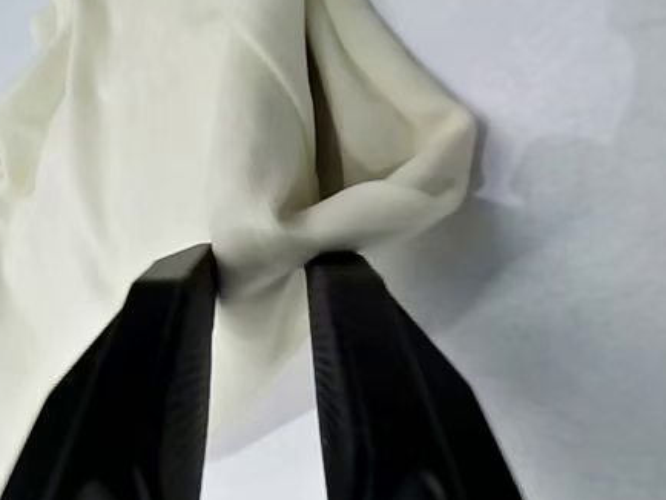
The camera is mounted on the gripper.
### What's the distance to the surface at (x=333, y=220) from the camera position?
The depth is 8.8 cm.

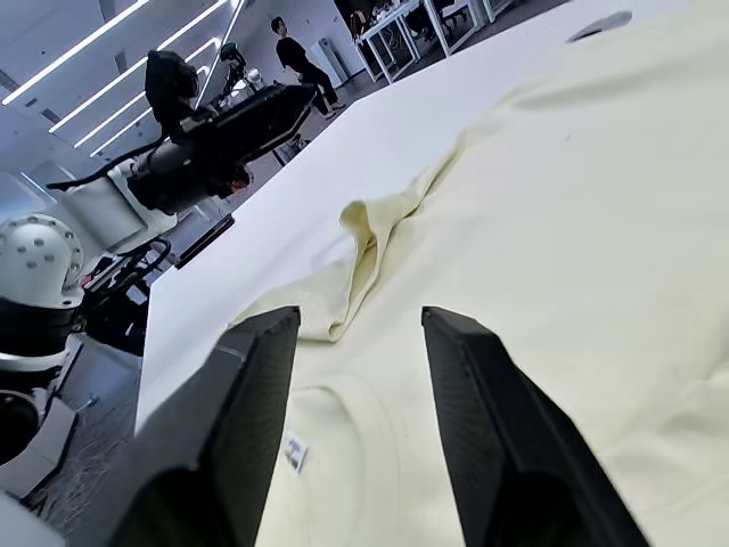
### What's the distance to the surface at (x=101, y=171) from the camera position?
The depth is 28.1 cm.

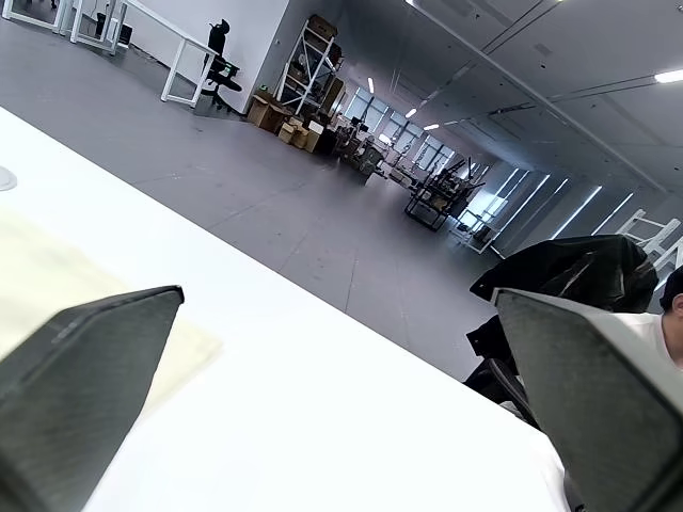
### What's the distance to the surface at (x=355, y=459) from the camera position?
The depth is 27.9 cm.

